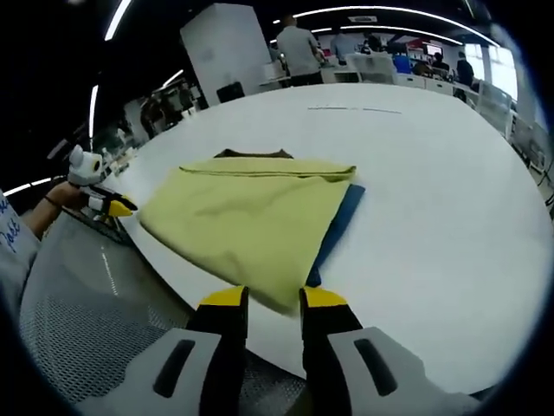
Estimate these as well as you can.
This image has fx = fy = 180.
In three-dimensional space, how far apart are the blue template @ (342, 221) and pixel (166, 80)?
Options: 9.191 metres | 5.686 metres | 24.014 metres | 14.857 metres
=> 5.686 metres
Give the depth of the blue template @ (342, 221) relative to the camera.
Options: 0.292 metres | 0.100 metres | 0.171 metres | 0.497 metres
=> 0.171 metres
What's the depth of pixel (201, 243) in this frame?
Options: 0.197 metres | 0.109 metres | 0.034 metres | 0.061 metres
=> 0.197 metres
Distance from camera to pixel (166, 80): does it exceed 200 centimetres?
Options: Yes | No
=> Yes
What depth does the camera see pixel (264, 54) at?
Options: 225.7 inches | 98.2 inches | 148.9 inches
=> 98.2 inches
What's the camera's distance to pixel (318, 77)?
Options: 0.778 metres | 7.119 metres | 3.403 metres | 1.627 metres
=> 1.627 metres
